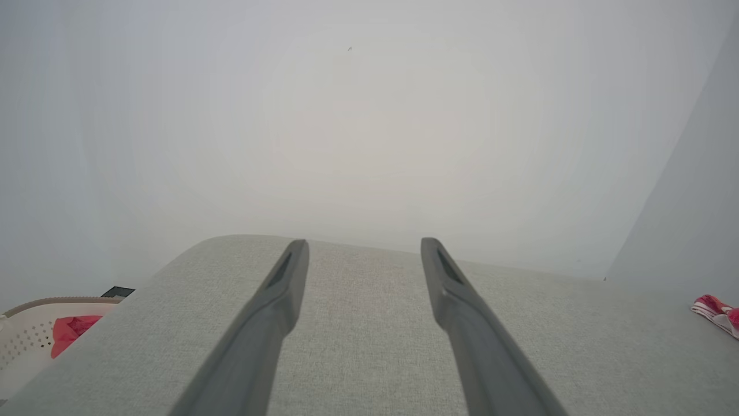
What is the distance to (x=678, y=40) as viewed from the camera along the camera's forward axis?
0.493 meters

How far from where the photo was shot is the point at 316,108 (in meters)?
0.607

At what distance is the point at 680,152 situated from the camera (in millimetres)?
590

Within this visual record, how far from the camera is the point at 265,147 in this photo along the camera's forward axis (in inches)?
25.55

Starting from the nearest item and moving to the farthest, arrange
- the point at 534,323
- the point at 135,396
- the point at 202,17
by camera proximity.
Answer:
the point at 135,396, the point at 534,323, the point at 202,17

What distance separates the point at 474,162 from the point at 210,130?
0.602 meters

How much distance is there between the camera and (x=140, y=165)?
0.677 meters

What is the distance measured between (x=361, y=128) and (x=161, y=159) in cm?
48.5

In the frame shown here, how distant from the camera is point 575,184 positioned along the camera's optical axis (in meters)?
0.648

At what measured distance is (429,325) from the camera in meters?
0.328

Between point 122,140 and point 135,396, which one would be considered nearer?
point 135,396

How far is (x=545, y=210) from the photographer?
2.227ft

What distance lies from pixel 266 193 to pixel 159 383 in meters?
0.493

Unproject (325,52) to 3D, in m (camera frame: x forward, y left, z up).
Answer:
(0.560, 0.084, 0.292)

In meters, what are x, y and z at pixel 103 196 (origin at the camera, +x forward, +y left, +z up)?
(0.716, 0.688, 0.009)

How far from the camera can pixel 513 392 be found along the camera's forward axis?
0.053 m

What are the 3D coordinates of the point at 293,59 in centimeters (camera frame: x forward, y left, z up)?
(56.8, 15.0, 28.3)

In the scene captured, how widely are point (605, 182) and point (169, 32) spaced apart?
3.269ft

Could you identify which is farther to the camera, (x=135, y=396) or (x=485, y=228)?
(x=485, y=228)

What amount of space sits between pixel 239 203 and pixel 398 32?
528 millimetres

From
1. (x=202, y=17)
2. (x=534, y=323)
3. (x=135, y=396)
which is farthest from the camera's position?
(x=202, y=17)

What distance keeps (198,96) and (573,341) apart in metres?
0.770
